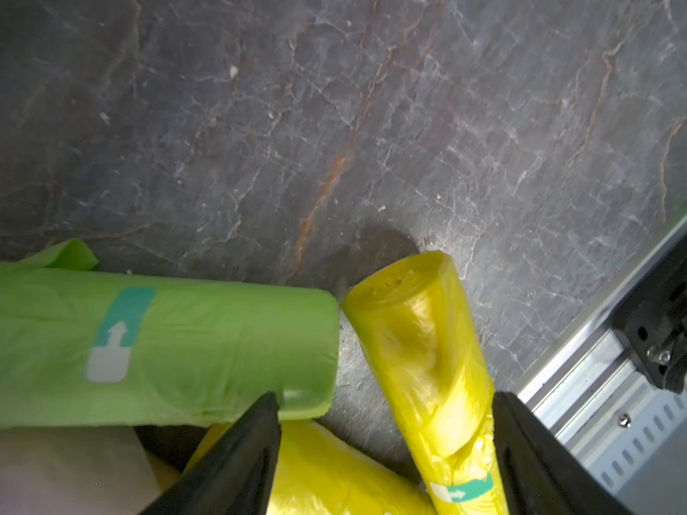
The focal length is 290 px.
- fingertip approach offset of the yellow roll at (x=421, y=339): 2.0 cm
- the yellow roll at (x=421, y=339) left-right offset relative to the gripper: 1.5 cm right
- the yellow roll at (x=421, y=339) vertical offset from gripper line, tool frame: 1.1 cm up
